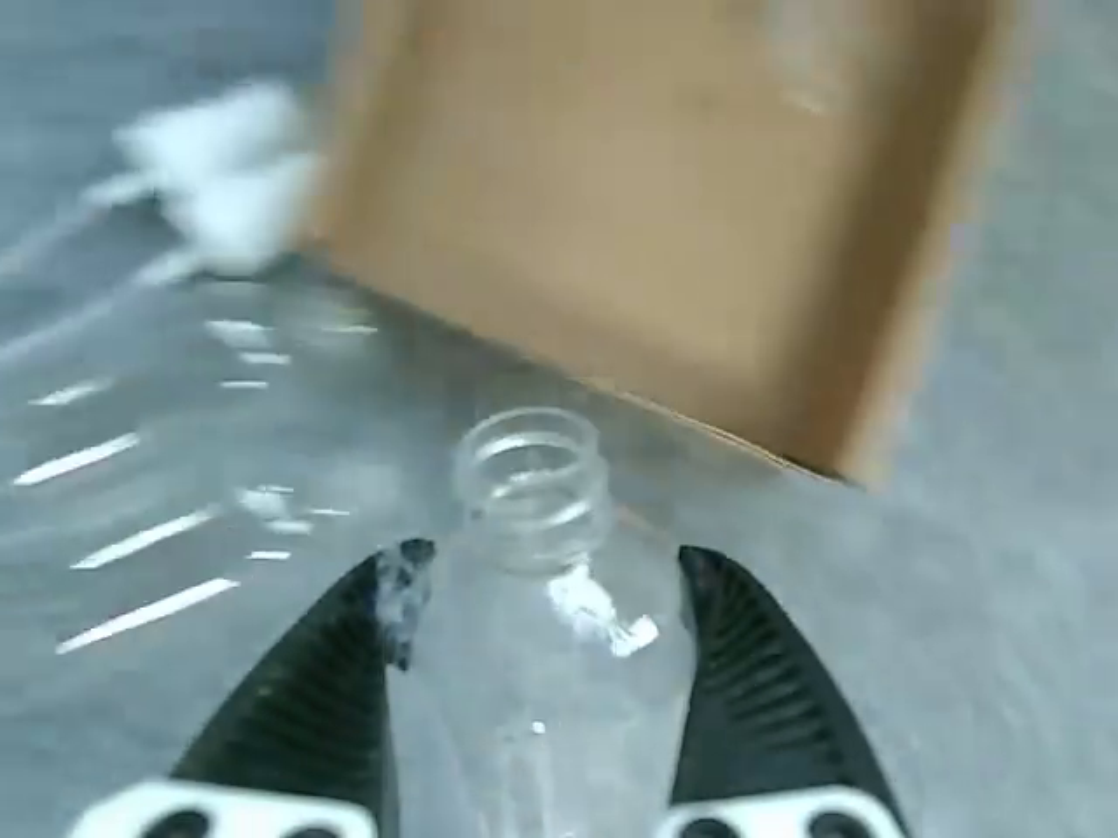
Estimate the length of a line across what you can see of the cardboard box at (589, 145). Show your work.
Physical size ≈ 15.6 cm
Opposite edges: (337, 74), (947, 247)
Size in the image = √((947 - 337)² + (247 - 74)²) = 634 px
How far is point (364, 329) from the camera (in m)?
0.226
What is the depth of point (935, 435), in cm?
24.3
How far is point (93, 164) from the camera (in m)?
0.219
